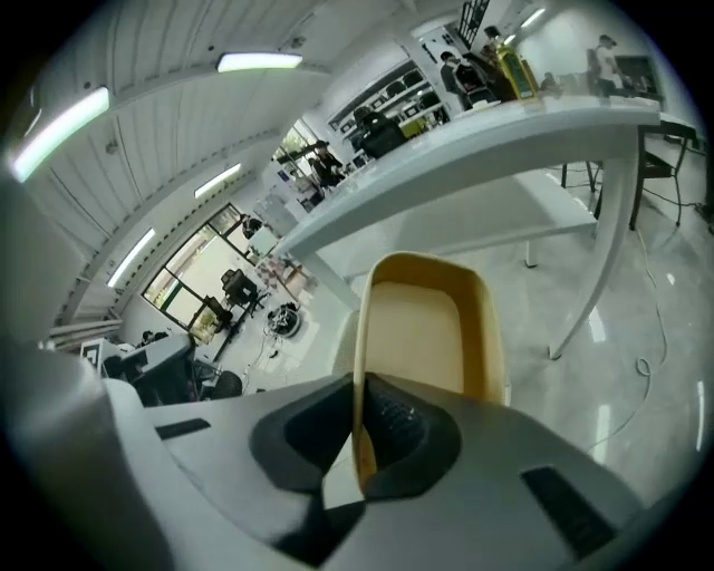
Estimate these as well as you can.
Operator: Less than 0.7 m between the lens and point column 252, row 375?
A) No
B) Yes
Robot: A) No
Operator: Between point column 331, row 165 and point column 252, row 375, how far is it?
A) 3.62 m
B) 1.89 m
C) 6.92 m
Robot: A) 3.62 m
Operator: please estimate depth for point column 312, row 316
A) 0.88 m
B) 3.58 m
C) 1.77 m
Robot: C) 1.77 m
